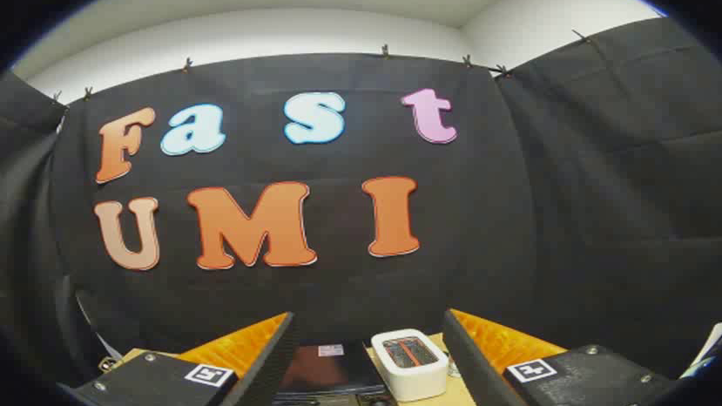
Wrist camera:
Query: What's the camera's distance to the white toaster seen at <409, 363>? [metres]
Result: 0.48
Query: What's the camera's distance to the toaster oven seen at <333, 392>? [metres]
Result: 0.39
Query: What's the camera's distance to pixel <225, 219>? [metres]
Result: 0.82
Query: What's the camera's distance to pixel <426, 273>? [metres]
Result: 0.90
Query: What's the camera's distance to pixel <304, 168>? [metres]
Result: 0.88
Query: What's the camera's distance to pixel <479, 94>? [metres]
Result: 1.03
